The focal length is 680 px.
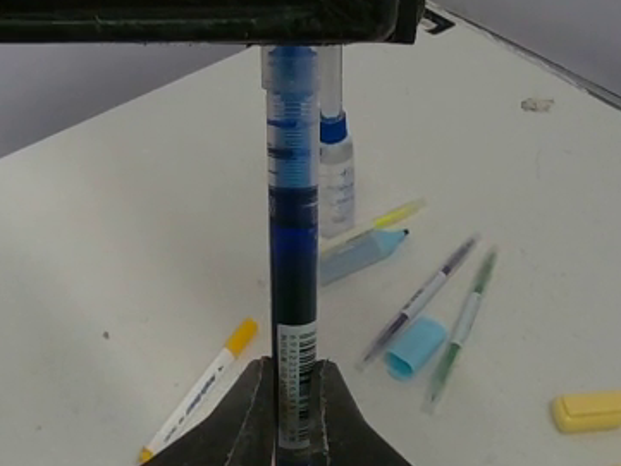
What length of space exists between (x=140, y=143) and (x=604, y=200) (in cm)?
41.0

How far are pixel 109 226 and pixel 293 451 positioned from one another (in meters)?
0.457

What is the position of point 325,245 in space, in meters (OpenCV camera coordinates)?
(0.012, 0.010, 0.530)

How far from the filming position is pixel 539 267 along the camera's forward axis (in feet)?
1.654

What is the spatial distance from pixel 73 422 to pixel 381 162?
330 mm

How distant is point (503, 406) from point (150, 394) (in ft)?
0.764

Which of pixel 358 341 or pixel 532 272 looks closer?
pixel 358 341

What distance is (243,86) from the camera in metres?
0.691

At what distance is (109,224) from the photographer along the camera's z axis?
0.564 m

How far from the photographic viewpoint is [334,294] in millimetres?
497

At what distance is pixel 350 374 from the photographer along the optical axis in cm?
44.7

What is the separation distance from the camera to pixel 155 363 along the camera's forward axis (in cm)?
46.3

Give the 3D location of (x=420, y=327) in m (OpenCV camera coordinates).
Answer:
(0.075, 0.065, 0.455)

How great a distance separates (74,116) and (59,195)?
0.483 ft

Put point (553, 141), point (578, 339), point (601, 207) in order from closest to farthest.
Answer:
point (578, 339)
point (601, 207)
point (553, 141)

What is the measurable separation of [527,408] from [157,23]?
37.9cm

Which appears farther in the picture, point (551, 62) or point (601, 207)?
point (551, 62)

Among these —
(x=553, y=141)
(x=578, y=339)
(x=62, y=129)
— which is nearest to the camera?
(x=578, y=339)

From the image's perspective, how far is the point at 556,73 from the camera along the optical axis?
0.693 m

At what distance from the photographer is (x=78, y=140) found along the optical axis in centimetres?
64.6

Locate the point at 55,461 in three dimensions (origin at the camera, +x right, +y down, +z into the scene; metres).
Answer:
(-0.161, 0.144, 0.415)

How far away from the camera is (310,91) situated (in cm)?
12.0

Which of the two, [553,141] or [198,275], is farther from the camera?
[553,141]
